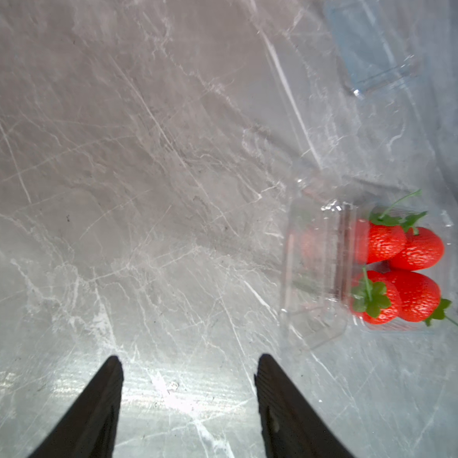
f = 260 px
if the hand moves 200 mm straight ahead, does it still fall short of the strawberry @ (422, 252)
No.

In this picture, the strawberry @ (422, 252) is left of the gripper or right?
Right.

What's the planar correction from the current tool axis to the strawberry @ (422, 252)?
Right 196 mm; down 34 mm.

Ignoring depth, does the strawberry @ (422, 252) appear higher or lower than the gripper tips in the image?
Higher.

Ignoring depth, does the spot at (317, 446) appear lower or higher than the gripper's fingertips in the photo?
Lower.

